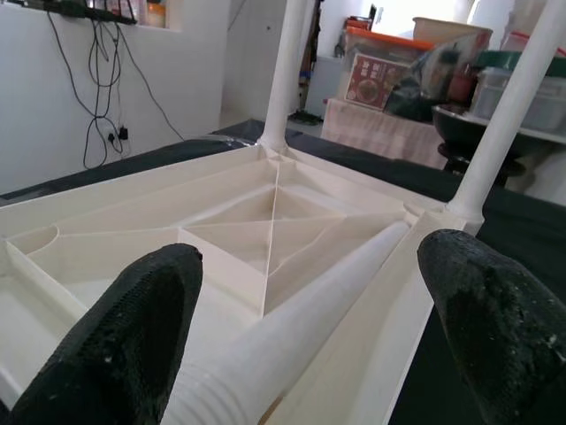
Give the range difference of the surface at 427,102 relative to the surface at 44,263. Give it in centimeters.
Compared with the surface at 44,263, the surface at 427,102 is farther from the lens by 100.1 centimeters.
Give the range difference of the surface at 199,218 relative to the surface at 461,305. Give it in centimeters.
Compared with the surface at 461,305, the surface at 199,218 is farther from the lens by 30.4 centimeters.
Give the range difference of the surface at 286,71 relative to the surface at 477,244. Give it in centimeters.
Compared with the surface at 477,244, the surface at 286,71 is farther from the lens by 43.4 centimeters.
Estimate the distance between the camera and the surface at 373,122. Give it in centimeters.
The distance from the camera to the surface at 373,122 is 131.5 centimeters.
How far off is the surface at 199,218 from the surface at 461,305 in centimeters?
In the real scene, the surface at 461,305 and the surface at 199,218 are separated by 33.0 centimeters, point to point.
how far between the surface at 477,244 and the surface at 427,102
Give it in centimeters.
The distance separating the surface at 477,244 and the surface at 427,102 is roughly 130.8 centimeters.
